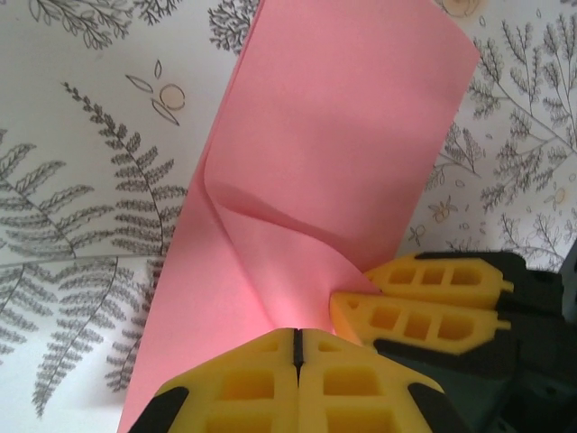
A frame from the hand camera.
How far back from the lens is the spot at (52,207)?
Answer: 10.0cm
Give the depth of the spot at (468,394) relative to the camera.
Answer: 9.7cm
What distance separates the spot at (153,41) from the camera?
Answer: 10.1cm
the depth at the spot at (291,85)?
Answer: 12.2cm
